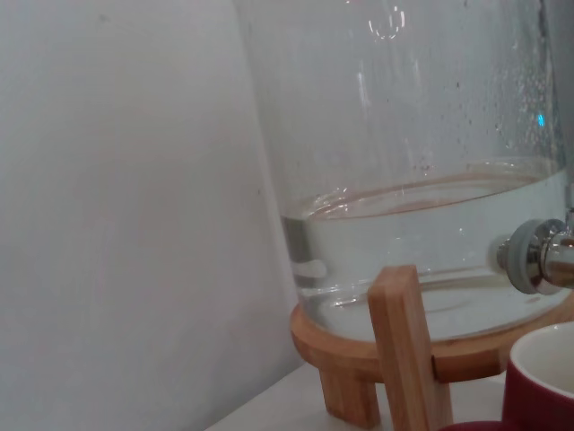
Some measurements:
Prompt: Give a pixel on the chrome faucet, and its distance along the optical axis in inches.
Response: (538, 257), 9.1 inches

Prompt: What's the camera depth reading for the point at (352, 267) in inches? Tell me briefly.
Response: Maybe 9.9 inches.

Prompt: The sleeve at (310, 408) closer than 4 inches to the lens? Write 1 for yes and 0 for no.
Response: The camera can't see the sleeve from here.

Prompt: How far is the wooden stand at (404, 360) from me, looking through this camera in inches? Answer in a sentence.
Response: It's roughly 8.3 inches from the lens.

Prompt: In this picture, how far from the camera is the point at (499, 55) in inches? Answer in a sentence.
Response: The depth is 9.0 inches.

